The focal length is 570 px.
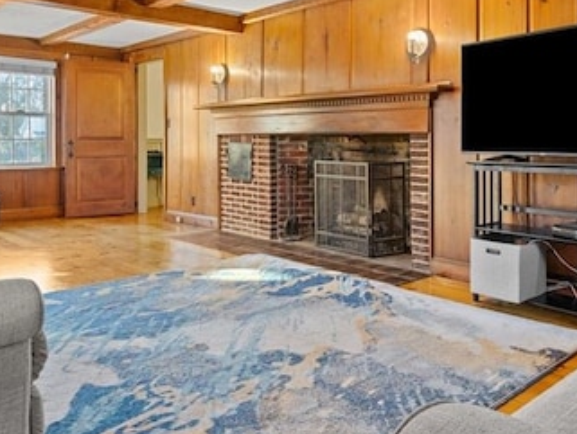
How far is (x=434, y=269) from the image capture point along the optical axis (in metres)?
4.32

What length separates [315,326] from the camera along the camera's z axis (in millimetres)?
3185

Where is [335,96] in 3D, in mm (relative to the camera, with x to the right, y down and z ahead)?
(406, -1032, 4826)

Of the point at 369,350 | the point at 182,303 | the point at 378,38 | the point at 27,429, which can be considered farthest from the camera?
the point at 378,38

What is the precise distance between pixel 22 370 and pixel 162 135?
22.0 ft

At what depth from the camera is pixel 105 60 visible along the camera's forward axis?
8.11 metres

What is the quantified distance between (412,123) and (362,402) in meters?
2.52

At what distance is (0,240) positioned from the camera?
644cm

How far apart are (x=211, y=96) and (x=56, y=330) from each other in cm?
399

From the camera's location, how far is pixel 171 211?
298 inches

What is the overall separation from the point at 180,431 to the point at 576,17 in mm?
3089

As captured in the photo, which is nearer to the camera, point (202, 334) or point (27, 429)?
point (27, 429)

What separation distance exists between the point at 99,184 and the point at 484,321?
630 cm

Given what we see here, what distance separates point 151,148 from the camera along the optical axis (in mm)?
9258

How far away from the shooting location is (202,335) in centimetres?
312

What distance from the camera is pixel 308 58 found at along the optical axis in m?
5.32

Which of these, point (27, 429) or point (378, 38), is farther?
point (378, 38)

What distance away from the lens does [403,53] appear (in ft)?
14.4

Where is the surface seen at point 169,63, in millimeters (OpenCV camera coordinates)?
(-1478, -1964, 7466)

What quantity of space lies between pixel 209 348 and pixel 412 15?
288cm

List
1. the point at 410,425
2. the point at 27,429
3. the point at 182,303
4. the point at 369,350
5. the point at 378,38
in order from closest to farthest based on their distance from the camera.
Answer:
the point at 410,425, the point at 27,429, the point at 369,350, the point at 182,303, the point at 378,38

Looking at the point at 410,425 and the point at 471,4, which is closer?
the point at 410,425

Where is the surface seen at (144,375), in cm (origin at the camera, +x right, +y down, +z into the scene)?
(-59, 66, 268)
